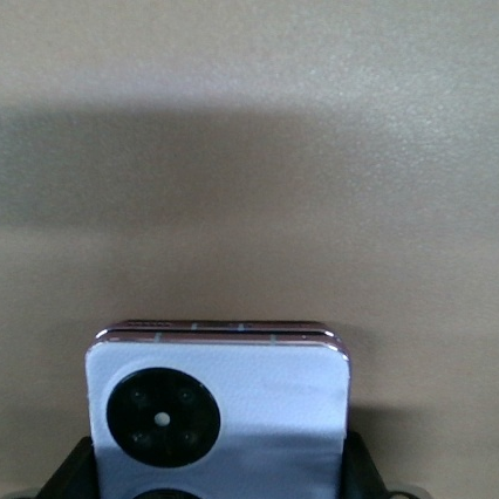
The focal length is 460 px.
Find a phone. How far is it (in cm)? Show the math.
Position in the image: (218, 418)
Edge pixels: (94, 441), (343, 441)
Size in pixels = 343 - 94 = 249 px
Actual size ≈ 7.3 cm
Depth = focal length * actual size / size in pixels = 460 * 7.3 / 249 = 13.5 cm
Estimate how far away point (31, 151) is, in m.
0.121
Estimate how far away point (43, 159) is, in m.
0.122
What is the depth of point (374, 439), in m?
0.147
